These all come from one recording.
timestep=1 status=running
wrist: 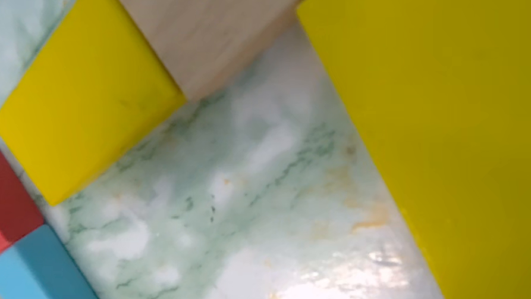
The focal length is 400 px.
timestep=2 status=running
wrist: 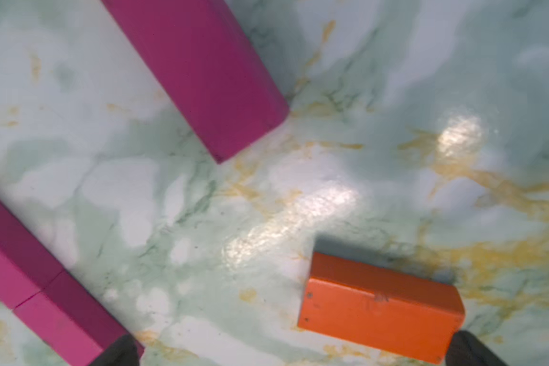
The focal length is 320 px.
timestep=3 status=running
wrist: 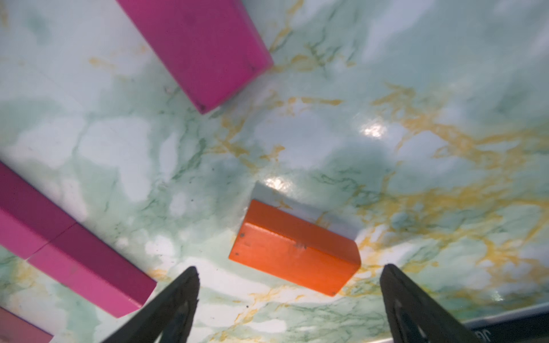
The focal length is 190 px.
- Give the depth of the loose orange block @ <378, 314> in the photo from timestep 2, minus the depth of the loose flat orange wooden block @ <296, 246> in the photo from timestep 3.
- 3.5 cm
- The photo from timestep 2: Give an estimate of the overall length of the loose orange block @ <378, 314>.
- 6.0 cm
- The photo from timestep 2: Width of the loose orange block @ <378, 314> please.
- 3.1 cm
